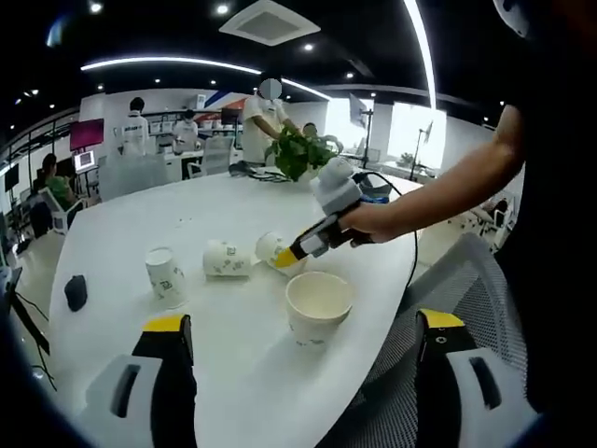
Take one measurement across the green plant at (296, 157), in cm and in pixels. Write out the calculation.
Actual size ≈ 21.9 cm
Edge pixels: (283, 173), (313, 137)
Size in pixels = √((313 − 283)² + (173 − 137)²) = 47 px
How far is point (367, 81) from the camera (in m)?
4.186
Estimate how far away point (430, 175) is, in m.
2.885
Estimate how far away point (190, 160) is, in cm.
253.3
